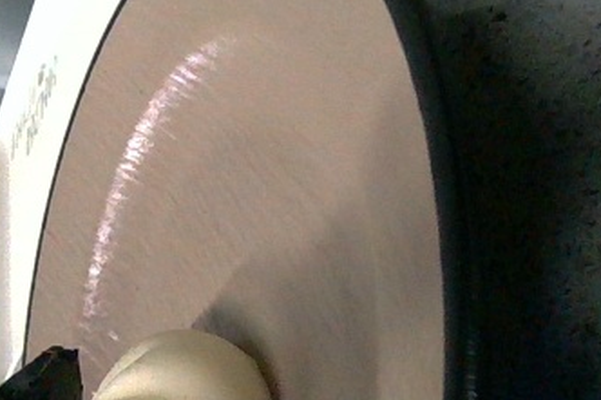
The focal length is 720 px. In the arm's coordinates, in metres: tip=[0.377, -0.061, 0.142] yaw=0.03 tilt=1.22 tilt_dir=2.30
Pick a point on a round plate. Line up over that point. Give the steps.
Round plate: pixel (252, 190)
Spot straight below the gripper: (402, 372)
Gap right in the picture ≈ -0.080 m
Gap up in the picture ≈ 0.051 m
Picture right, in the arm's axes = (cos(yaw), sin(yaw)) = (cos(0.03), sin(0.03)) = (1.000, 0.030)
Picture up, in the arm's axes = (-sin(yaw), cos(yaw)) = (-0.030, 1.000)
Move = gap right × picture right + gap up × picture up = -0.080 × (1.000, 0.030) + 0.051 × (-0.030, 1.000) = (-0.082, 0.049) m
Target = tip + move = (0.377, -0.061) + (-0.082, 0.049) = (0.295, -0.012) m
Length of the move = √((-0.082)² + 0.049²) = 0.096 m
Lined up before moving (within 0.02 m)? 0.096 ≥ 0.02, so no
